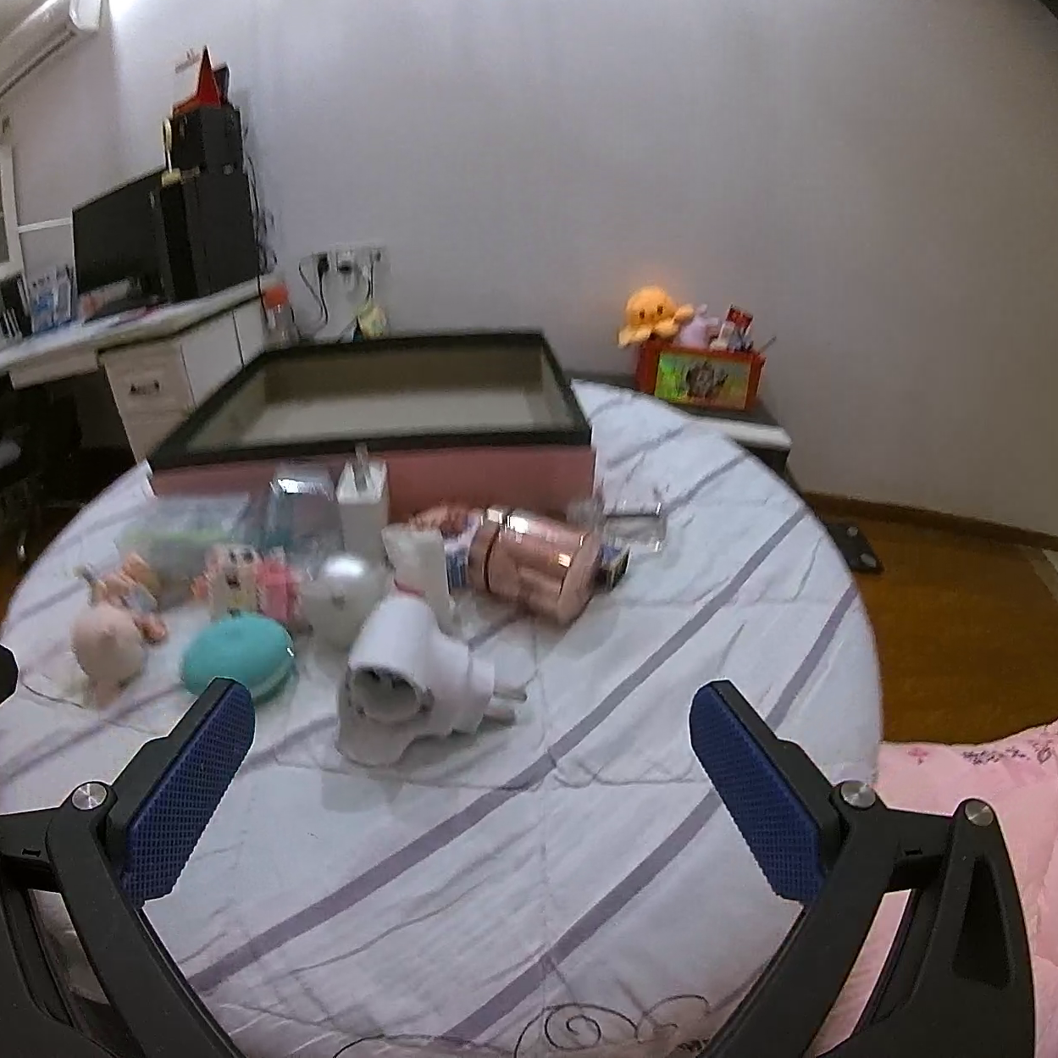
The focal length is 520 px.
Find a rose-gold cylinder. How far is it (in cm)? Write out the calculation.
Pixel: (537, 562)
Endpoints: (471, 546), (594, 583)
Span in the image = √((594 - 471)² + (583 - 546)²) = 128 px
True span ≈ 6.0 cm
Distance = focal length · true span / span in the image = 520 · 6.0 / 128 = 24.4 cm
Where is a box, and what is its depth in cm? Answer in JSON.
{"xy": [678, 375], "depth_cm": 119.4}
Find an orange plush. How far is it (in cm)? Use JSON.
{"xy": [650, 314], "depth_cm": 116.1}
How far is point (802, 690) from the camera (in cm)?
19.1
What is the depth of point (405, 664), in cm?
16.5
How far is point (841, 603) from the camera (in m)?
0.234
